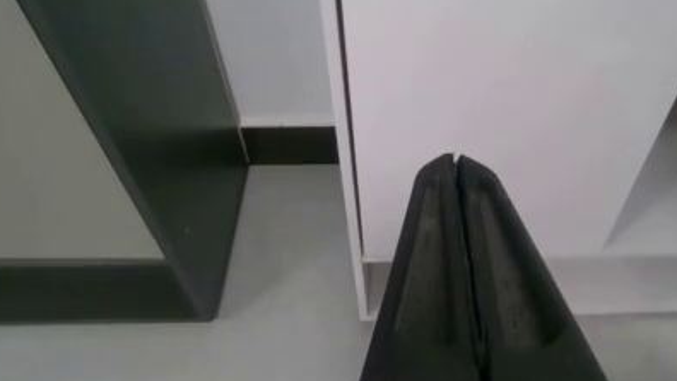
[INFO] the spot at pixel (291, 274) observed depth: 79.6 centimetres
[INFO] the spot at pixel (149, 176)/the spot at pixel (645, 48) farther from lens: the spot at pixel (149, 176)
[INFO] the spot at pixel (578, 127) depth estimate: 46.5 centimetres
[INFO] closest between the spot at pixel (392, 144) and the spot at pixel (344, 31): the spot at pixel (344, 31)
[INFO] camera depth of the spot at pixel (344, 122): 47.3 centimetres
